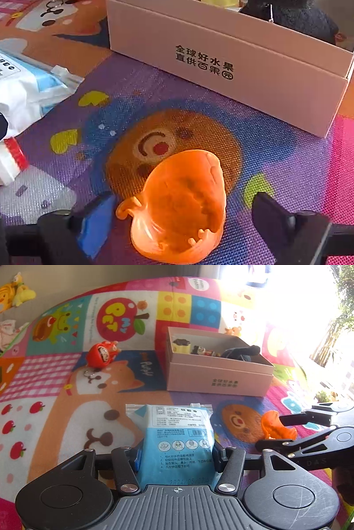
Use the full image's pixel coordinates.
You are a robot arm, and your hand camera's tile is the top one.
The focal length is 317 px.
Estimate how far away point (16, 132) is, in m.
0.171
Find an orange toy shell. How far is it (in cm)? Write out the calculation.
Location: (179, 209)
Edges: (140, 254), (221, 170)
Size in pixels = √((221 - 140)² + (254 - 170)²) = 117 px
Real size ≈ 4.8 cm
Distance = focal length × real size / size in pixels = 317 × 4.8 / 117 = 13.0 cm
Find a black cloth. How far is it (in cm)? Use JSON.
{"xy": [294, 10], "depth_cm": 20.0}
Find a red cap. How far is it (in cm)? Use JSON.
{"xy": [16, 153], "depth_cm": 16.5}
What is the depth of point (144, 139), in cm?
20.4
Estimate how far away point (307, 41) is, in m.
0.176
